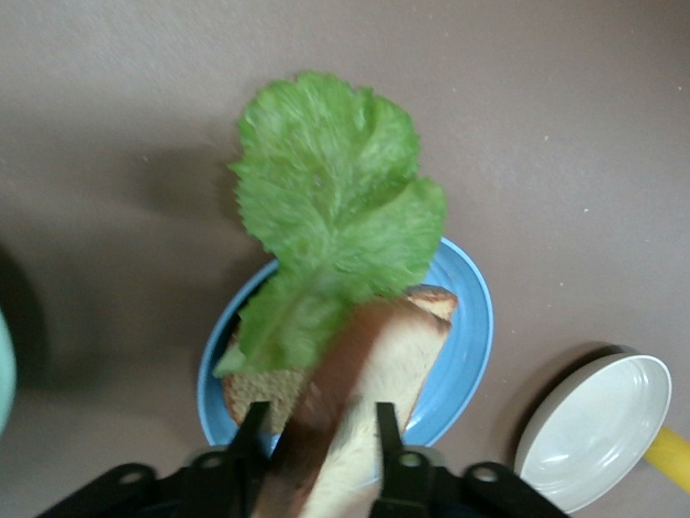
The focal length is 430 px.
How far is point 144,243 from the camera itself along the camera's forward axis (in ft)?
0.73

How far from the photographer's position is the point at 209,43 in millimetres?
201

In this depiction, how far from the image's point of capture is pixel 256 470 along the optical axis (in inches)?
5.36

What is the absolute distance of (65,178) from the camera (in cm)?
19.8

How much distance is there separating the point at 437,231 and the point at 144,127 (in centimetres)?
16.0

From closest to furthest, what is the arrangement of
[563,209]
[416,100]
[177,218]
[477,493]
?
[477,493] → [177,218] → [416,100] → [563,209]

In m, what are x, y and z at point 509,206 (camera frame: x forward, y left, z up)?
(0.303, -0.118, 0.038)

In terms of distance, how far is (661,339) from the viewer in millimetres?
449

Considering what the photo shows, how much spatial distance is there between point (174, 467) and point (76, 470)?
2.18 inches

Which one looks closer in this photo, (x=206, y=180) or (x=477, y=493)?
(x=477, y=493)

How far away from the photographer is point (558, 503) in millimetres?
464

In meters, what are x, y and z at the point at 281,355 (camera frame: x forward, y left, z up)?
(0.223, 0.033, -0.051)

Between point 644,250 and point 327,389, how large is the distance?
1.199 feet

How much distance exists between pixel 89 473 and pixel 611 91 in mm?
428

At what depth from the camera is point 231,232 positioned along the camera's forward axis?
237 millimetres

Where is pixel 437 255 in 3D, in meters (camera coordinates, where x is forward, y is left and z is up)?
(0.276, -0.060, 0.002)

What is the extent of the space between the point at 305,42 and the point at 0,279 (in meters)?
0.19

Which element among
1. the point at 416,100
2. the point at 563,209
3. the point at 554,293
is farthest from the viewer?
the point at 554,293

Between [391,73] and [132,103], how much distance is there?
0.442 feet

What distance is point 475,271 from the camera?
27.8 cm

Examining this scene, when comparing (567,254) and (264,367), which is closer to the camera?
(264,367)

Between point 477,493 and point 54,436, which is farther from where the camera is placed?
point 54,436

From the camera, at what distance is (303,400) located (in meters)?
0.15
